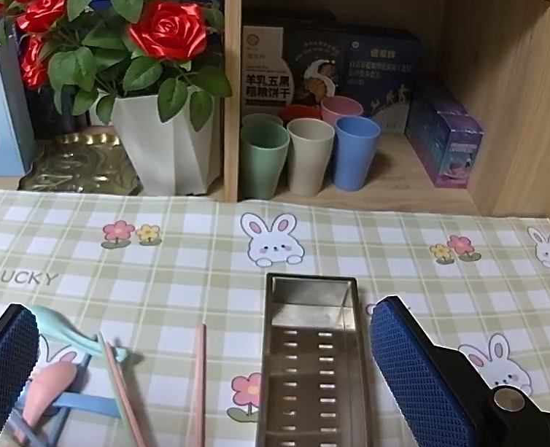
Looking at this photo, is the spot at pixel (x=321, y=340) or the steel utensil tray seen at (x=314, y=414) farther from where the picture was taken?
The spot at pixel (x=321, y=340).
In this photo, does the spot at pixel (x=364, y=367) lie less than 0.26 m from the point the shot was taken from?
No.
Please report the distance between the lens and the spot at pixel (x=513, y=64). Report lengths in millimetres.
580 mm.
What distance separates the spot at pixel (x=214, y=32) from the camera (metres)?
0.487 m.
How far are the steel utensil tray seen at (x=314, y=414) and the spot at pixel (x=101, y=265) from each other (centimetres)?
30.3 cm.
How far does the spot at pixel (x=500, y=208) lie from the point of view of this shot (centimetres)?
66.2 cm.
